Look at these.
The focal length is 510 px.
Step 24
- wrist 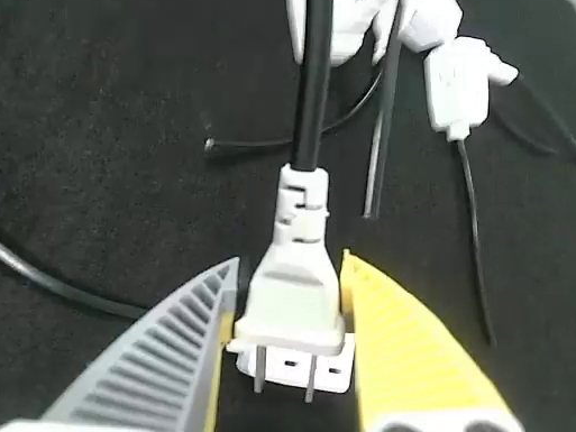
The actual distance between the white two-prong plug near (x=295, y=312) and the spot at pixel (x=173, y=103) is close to 14.7 centimeters.
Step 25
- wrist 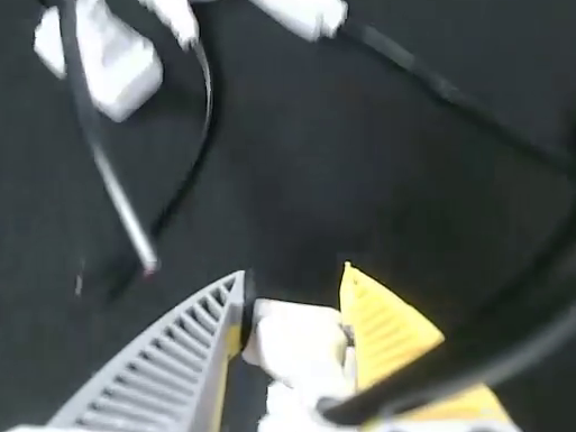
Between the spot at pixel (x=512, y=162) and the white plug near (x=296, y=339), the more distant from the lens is the spot at pixel (x=512, y=162).
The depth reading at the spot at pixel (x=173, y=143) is 21.9 centimeters.
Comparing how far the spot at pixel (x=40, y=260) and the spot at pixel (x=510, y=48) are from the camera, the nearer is the spot at pixel (x=40, y=260).
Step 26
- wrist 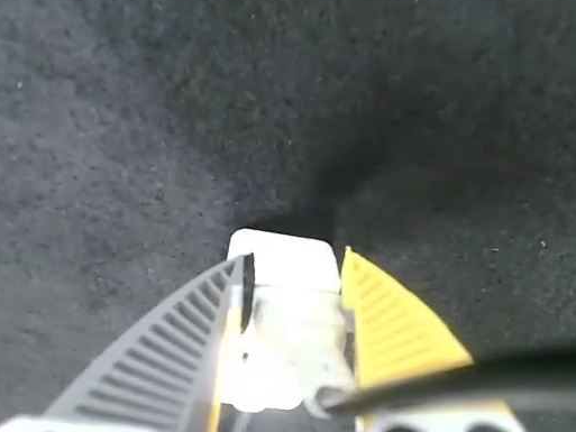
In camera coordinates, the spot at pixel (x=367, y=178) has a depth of 13.3 centimeters.
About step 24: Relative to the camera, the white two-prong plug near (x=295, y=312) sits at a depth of 11.4 centimeters.
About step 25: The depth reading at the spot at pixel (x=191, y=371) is 9.2 centimeters.
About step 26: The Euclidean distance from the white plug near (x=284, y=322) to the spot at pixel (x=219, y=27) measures 6.8 centimeters.
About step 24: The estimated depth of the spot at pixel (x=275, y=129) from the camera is 25.6 centimeters.
